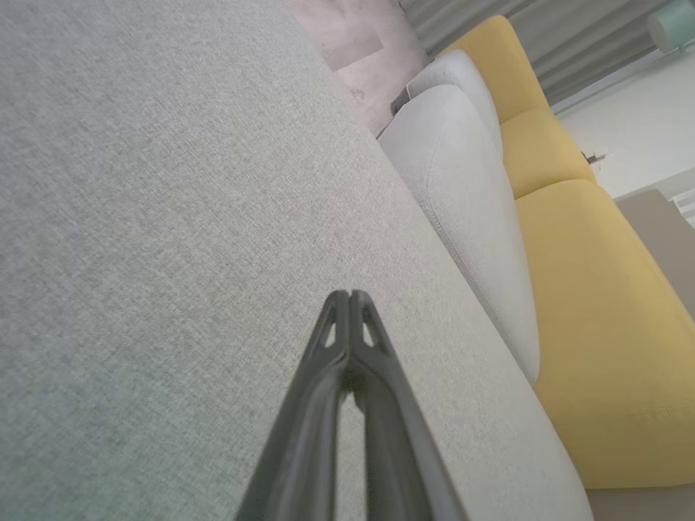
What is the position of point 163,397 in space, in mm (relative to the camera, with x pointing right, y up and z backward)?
(-68, -51, -128)

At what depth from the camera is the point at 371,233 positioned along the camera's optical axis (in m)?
0.284

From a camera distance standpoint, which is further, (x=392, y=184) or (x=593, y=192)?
(x=593, y=192)

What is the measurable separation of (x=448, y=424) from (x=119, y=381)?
9.01 inches

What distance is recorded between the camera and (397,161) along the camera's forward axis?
2.526ft

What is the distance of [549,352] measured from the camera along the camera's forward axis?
883 mm

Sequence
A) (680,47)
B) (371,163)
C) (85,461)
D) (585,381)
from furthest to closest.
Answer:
(680,47), (585,381), (371,163), (85,461)

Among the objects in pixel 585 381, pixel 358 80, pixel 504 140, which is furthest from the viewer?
pixel 504 140

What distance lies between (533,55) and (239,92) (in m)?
3.691

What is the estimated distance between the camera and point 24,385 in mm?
102

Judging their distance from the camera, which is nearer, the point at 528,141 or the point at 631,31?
the point at 528,141

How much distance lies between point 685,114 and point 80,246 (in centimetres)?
279.0

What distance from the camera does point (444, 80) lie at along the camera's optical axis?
1622mm

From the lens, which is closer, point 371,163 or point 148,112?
point 148,112

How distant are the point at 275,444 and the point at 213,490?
0.098 metres

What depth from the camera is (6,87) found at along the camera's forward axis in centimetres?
12.5

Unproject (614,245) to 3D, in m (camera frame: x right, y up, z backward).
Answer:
(0.814, 0.046, -1.060)

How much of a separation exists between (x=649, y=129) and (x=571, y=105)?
1106mm

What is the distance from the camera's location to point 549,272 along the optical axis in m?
1.120

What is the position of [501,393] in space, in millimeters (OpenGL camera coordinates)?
(167, -145, -376)

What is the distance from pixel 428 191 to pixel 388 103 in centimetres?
130.8

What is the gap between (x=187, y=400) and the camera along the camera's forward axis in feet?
0.438

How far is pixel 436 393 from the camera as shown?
0.268 m
